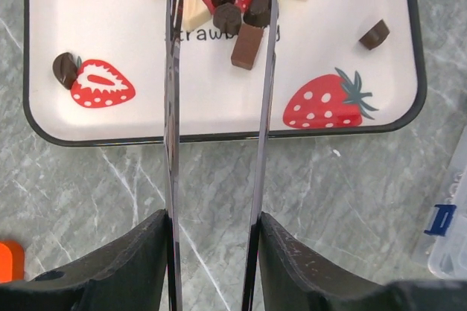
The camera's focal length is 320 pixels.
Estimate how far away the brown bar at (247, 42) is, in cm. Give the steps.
Actual span ≈ 3.7 cm
Endpoints: (239, 67), (253, 27)
Apparent span = √((253 - 239)² + (67 - 27)²) = 42 px
Distance from the camera = focal length · actual span / apparent span = 320 · 3.7 / 42 = 28.2 cm
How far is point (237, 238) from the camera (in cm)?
28.6
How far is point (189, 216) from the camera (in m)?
0.29
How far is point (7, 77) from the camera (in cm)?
29.6
